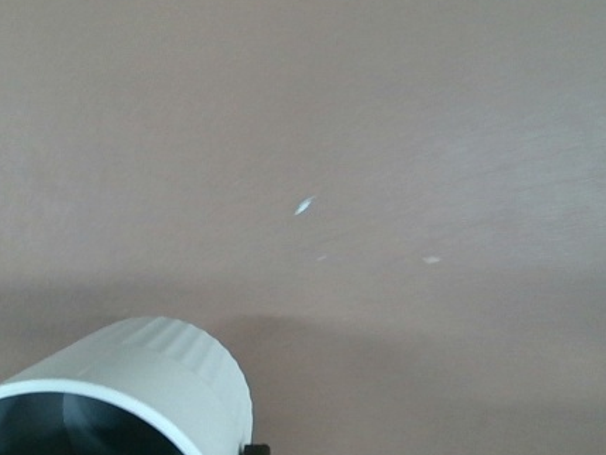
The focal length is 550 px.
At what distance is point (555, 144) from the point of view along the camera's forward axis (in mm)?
259

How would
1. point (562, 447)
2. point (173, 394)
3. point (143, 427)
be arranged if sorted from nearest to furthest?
point (173, 394)
point (143, 427)
point (562, 447)

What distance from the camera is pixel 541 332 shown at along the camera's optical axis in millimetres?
257

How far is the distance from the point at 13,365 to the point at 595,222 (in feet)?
0.942

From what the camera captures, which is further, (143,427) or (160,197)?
(160,197)

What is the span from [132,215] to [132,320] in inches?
1.97

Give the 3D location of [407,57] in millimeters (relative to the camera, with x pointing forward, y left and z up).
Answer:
(261, -48, 78)

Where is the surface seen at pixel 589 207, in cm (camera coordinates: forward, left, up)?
(25.8, -13.1, 0.9)

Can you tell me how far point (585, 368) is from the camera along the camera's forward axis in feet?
0.840

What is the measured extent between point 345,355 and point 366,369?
12 millimetres

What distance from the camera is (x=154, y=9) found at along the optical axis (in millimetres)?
263

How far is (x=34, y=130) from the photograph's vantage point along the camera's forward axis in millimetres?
262

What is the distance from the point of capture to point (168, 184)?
26.1 centimetres

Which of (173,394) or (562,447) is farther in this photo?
(562,447)

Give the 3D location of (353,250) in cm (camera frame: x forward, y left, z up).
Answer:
(25.9, -2.4, -1.1)

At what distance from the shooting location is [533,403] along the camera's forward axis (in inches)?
10.07

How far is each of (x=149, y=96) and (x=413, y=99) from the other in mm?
124

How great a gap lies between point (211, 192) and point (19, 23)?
0.407ft

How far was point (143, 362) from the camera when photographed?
15.1cm

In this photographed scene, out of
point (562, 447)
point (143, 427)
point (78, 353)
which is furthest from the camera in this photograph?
point (562, 447)

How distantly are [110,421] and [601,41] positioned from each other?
0.877ft

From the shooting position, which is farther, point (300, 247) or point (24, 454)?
point (300, 247)

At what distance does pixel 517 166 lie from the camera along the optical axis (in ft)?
0.850
